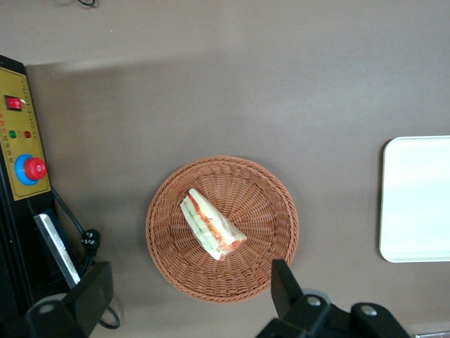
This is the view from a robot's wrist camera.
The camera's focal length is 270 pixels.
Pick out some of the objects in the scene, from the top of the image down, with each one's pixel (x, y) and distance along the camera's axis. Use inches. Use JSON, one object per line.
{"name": "brown wicker basket", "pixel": [244, 191], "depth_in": 21.7}
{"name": "white tray", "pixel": [415, 219], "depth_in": 22.4}
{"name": "wrapped sandwich", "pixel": [214, 232], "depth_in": 18.4}
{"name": "black yellow control box", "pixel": [29, 272], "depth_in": 18.7}

